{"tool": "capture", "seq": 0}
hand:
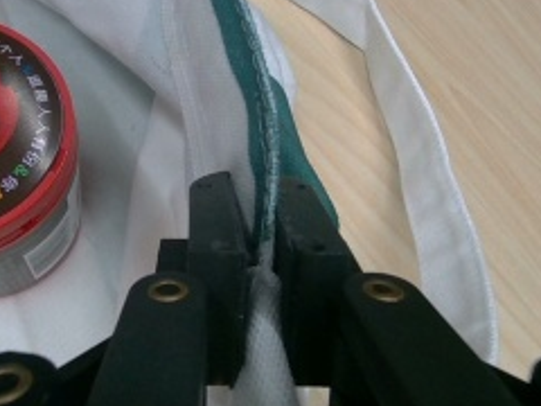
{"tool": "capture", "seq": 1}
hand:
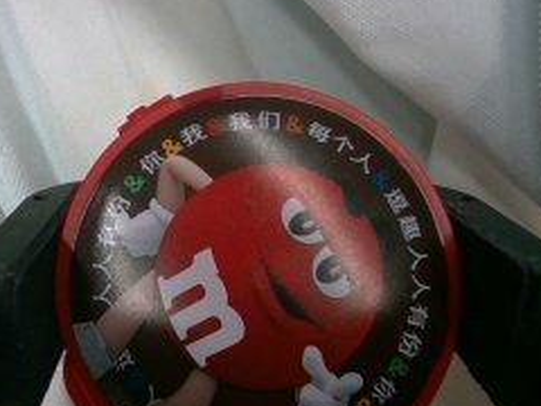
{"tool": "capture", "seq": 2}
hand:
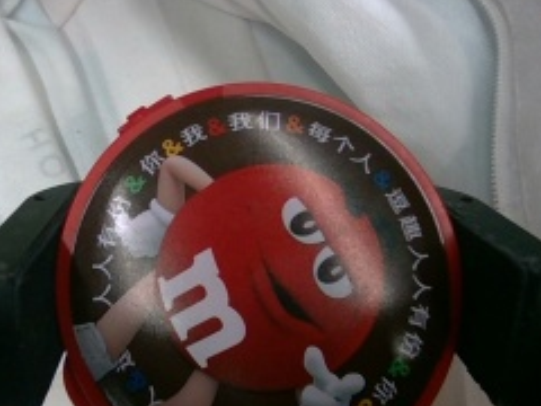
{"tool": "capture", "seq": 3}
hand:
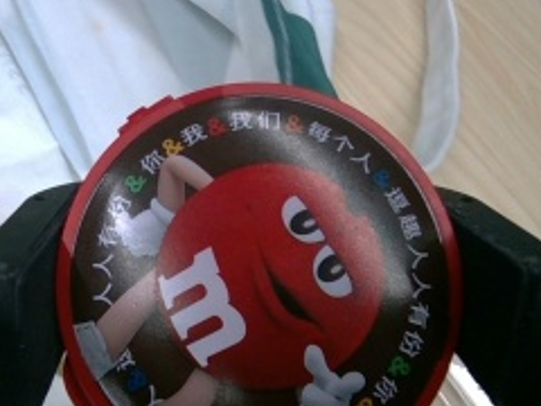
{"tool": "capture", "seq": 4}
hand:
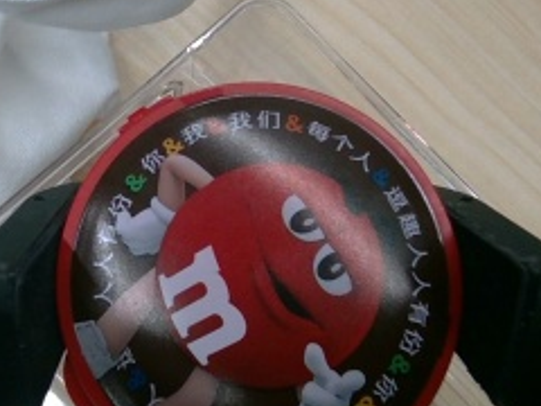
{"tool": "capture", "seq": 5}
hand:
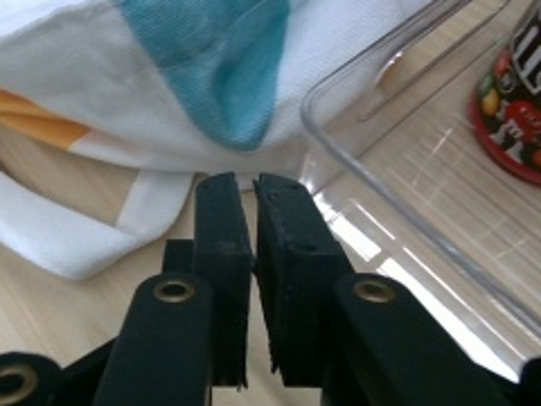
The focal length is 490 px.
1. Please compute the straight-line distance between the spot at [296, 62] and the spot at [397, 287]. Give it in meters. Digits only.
0.086
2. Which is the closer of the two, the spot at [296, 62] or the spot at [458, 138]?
spot at [296, 62]
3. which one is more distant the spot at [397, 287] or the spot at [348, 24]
spot at [348, 24]
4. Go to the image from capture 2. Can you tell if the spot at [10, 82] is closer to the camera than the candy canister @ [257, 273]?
no
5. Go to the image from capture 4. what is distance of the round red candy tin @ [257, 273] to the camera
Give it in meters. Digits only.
0.075
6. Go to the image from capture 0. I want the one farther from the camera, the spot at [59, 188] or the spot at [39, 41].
spot at [39, 41]
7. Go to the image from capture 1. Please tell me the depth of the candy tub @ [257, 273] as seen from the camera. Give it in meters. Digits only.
0.076
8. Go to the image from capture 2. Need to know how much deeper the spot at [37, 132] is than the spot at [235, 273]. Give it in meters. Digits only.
0.099
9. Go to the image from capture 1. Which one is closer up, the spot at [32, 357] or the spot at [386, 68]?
spot at [32, 357]
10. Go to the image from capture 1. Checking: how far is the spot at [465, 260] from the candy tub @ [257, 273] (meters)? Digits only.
0.032
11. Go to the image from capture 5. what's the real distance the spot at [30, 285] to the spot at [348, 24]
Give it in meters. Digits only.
0.143
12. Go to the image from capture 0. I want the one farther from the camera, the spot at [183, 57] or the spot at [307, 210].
spot at [183, 57]
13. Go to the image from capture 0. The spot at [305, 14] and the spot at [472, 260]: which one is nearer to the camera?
spot at [472, 260]
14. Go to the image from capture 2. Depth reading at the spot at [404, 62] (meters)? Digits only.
0.161
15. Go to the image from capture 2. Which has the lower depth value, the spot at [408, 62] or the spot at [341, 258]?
spot at [341, 258]
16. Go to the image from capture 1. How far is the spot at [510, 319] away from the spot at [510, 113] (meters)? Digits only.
0.052
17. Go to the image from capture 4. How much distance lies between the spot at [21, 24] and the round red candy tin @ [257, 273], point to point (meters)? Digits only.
0.136
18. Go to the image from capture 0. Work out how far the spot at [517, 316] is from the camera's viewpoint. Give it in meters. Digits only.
0.237
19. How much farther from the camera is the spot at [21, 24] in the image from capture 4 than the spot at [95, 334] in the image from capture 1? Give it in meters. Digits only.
0.081
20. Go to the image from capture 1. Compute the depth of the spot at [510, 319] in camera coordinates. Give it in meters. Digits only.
0.071
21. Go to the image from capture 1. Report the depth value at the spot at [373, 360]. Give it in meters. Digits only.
0.078
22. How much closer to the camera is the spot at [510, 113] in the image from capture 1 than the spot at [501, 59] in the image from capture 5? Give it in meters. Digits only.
0.085
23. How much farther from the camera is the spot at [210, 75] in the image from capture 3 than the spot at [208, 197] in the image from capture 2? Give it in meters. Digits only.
0.230
